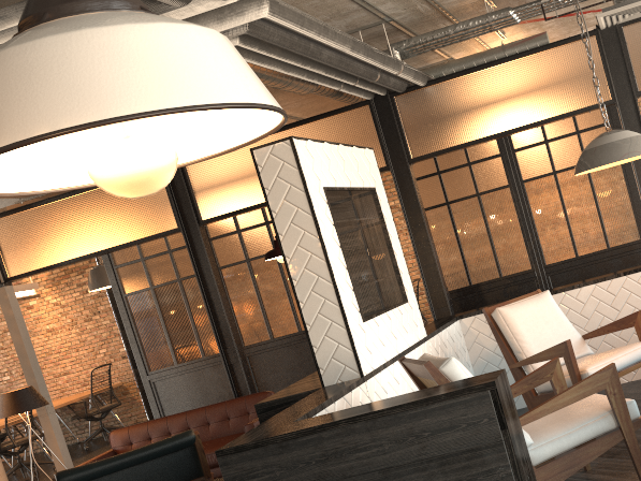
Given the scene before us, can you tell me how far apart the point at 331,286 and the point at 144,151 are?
3724 millimetres

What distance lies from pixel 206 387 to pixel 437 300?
3094mm

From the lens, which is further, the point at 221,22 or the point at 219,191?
the point at 219,191

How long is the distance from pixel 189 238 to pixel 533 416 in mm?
5077

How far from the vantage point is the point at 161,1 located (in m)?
4.23

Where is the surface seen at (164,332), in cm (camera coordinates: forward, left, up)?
(980, 153, -96)

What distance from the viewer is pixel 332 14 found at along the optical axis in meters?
6.45

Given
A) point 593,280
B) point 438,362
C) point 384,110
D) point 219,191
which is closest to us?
point 438,362

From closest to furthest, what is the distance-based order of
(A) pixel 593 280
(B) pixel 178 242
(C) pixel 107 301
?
1. (A) pixel 593 280
2. (B) pixel 178 242
3. (C) pixel 107 301

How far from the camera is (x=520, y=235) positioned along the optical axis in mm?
8425

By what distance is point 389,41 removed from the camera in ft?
24.8

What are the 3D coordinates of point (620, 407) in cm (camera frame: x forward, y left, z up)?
(387, -135, -76)

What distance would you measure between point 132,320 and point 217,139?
29.1 ft

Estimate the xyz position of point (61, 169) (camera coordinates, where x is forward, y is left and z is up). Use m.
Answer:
(1.24, 0.31, 0.08)

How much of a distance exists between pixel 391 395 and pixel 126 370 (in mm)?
9919

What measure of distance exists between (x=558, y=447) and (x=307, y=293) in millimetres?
1592

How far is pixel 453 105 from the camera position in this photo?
24.7 ft

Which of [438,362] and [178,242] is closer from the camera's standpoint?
[438,362]

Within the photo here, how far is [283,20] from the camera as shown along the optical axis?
4.91 meters

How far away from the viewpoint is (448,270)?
8698 millimetres

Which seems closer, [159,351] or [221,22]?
[221,22]

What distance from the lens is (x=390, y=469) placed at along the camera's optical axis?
3466mm

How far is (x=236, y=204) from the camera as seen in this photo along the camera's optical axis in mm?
8271
